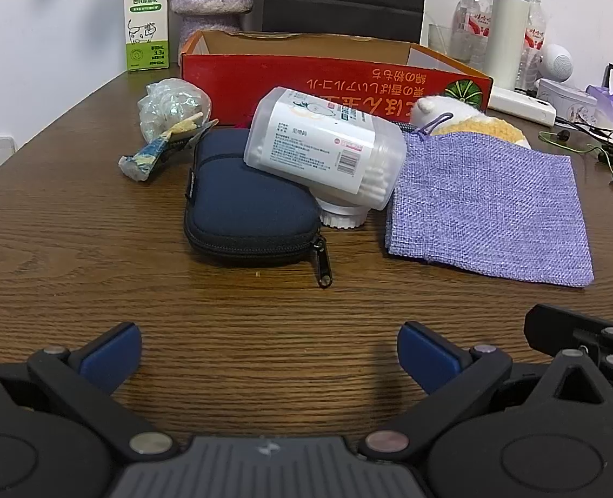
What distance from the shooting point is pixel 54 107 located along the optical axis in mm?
701

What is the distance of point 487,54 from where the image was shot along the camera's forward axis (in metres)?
0.579

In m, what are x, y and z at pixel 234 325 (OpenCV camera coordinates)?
(-0.032, 0.035, 0.177)

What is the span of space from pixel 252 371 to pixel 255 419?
0.90 inches

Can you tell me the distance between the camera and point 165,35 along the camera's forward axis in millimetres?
563

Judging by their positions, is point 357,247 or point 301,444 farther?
point 357,247

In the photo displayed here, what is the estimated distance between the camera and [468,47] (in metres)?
0.595

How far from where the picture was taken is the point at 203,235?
0.192 metres

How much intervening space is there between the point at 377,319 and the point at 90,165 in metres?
0.255

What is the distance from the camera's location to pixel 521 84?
0.680 meters

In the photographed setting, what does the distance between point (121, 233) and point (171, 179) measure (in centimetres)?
7.0

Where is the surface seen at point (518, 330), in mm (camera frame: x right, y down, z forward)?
(111, 43, 187)

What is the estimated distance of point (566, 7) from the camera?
619mm

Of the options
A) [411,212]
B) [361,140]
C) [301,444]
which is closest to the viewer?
[301,444]

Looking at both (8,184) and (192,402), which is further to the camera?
(8,184)

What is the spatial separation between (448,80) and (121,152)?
12.90 inches

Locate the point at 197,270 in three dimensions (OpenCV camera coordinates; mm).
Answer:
(-56, 12, 204)

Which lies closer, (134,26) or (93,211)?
(93,211)

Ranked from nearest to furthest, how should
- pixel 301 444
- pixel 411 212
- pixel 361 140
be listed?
pixel 301 444 → pixel 361 140 → pixel 411 212

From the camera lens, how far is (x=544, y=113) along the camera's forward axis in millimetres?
517

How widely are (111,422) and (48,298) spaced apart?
145 millimetres

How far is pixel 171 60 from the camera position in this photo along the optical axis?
2.078ft

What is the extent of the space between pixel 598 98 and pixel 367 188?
0.648 m
